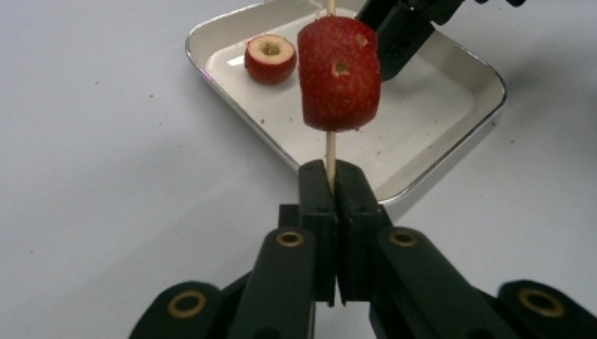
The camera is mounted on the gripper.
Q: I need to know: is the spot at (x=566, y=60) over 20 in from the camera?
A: no
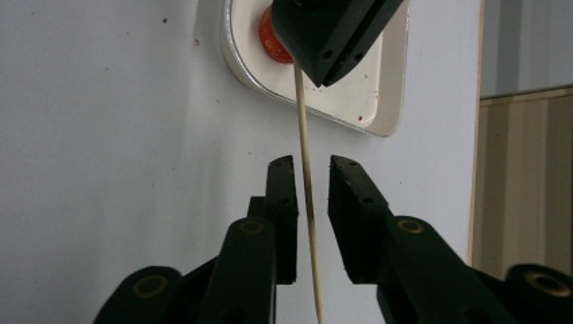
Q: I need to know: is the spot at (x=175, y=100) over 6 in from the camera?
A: no
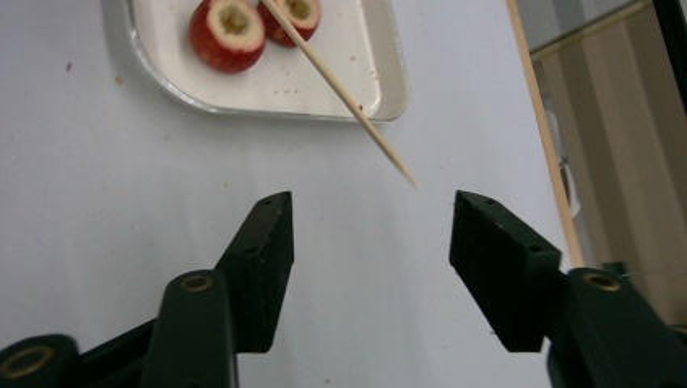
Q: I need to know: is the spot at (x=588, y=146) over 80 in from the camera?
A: no
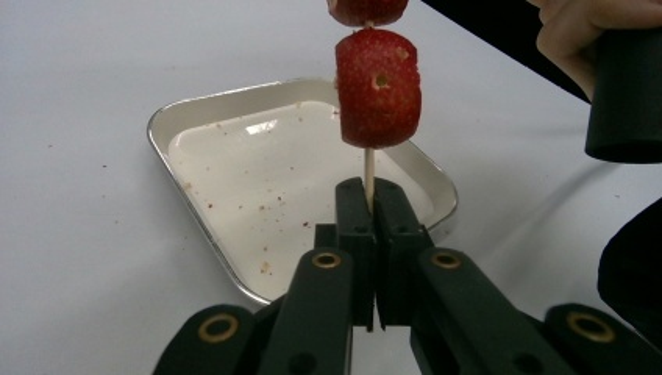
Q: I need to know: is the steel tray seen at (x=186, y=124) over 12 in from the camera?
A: no
